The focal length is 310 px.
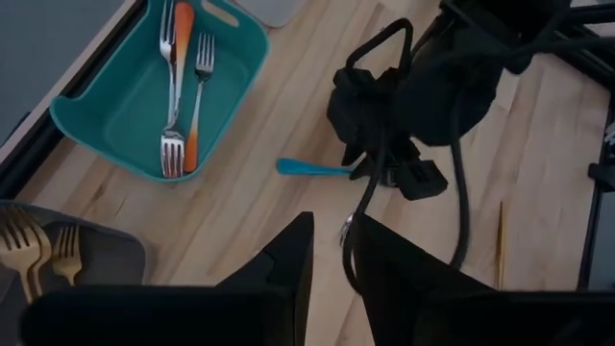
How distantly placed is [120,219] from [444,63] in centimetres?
35.0

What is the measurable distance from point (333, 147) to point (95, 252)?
0.992 feet

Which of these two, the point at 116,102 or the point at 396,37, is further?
the point at 396,37

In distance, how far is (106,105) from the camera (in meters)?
0.341

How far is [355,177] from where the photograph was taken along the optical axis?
396mm

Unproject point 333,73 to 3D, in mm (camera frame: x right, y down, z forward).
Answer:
(35, -148, 447)

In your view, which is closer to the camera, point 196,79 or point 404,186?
point 404,186

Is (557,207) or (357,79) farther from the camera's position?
(557,207)

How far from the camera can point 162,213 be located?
353 millimetres

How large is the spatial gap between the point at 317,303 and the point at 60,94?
374 millimetres

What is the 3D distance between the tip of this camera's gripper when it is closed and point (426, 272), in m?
0.047

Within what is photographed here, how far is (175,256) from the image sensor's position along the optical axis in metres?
0.348

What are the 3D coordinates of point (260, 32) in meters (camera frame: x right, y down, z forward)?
(-0.054, -0.159, 0.342)

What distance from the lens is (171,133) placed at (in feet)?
1.180

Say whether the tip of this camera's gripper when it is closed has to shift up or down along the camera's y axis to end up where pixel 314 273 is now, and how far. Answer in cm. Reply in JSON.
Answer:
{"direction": "down", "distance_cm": 10.1}

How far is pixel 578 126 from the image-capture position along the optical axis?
556mm

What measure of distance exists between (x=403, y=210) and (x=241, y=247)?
0.731 feet

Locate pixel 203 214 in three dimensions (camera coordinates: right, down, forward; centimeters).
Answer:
(-12.5, 4.5, 36.4)

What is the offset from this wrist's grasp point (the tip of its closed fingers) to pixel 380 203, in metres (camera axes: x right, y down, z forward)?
(0.086, 0.018, 0.315)

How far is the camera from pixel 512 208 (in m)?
0.482

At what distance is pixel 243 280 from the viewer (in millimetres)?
61

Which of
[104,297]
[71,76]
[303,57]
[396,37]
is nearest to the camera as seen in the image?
[104,297]

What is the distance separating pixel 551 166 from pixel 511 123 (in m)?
0.101

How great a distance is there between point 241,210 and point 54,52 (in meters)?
1.199

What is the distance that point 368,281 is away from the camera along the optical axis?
0.287 feet

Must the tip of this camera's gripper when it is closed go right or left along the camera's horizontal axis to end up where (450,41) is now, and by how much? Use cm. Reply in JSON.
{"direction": "right", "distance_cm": 9.0}

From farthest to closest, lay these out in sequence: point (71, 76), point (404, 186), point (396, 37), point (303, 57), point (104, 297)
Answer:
1. point (396, 37)
2. point (303, 57)
3. point (71, 76)
4. point (404, 186)
5. point (104, 297)
